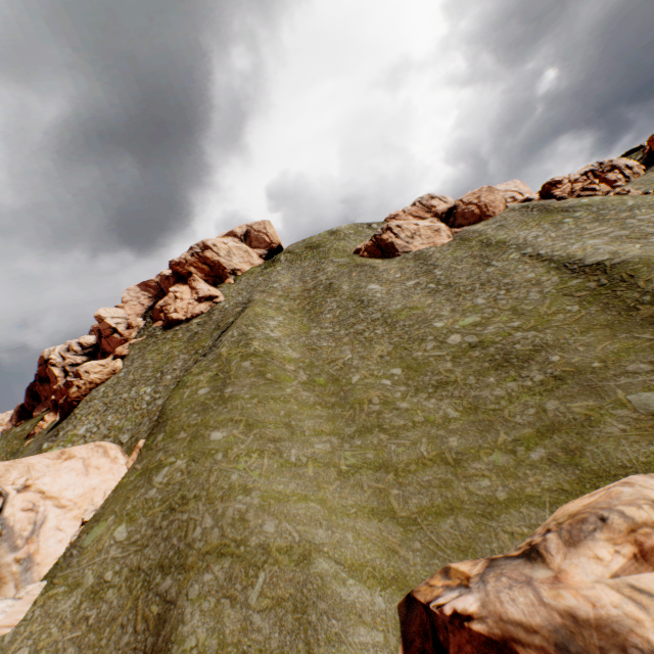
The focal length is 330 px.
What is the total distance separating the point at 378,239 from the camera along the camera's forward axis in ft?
190

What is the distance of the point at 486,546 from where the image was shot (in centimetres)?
1309

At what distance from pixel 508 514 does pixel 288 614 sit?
9.66 metres

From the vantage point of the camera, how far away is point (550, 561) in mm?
10266

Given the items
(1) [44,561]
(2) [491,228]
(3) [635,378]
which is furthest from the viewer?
(2) [491,228]

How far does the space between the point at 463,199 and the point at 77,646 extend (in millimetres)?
64116

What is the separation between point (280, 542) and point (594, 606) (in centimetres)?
1082

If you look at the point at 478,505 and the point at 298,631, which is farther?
the point at 478,505

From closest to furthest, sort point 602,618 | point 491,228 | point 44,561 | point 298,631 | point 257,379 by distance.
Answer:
point 602,618 < point 298,631 < point 44,561 < point 257,379 < point 491,228

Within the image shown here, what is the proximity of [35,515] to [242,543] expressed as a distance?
49.0 ft

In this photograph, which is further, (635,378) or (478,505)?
(635,378)

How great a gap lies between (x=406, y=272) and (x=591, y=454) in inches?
1340

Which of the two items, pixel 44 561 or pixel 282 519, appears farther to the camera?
pixel 44 561

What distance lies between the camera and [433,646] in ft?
31.7

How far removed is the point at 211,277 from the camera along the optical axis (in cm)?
7019

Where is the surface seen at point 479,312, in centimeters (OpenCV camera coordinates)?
(1379, -134, 2952)

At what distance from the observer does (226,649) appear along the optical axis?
37.3ft

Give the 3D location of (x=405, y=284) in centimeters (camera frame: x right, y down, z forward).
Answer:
(1022, -554, 4275)

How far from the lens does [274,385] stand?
1117 inches

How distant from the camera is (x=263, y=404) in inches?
1011

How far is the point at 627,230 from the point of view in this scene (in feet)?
98.2

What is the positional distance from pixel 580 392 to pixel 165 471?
24944mm

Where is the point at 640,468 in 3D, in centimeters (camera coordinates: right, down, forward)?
(1268, 573, 1323)
